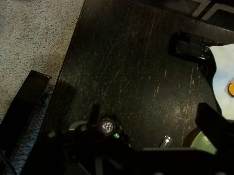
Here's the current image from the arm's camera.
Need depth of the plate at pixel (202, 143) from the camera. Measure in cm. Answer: 34.4 cm
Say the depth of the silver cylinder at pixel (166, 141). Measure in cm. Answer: 34.3 cm
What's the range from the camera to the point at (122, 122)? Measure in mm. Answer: 342 mm
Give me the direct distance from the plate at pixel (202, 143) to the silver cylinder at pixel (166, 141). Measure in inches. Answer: 2.7 in
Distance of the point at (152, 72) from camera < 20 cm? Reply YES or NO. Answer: NO
